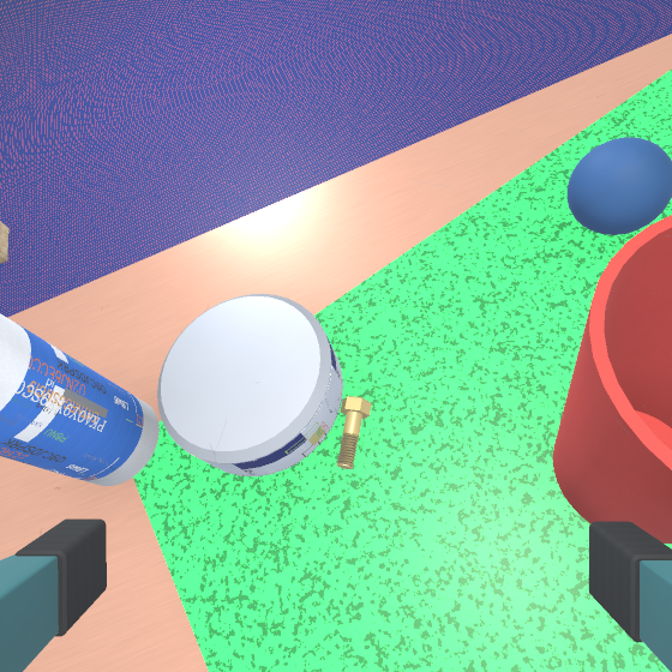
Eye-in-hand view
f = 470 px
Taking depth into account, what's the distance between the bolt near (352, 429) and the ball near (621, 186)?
16.3 cm
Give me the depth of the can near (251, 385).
20.8 cm
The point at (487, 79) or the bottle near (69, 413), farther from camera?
the point at (487, 79)
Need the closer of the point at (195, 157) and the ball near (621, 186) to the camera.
the ball near (621, 186)
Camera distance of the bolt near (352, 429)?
21.5 cm
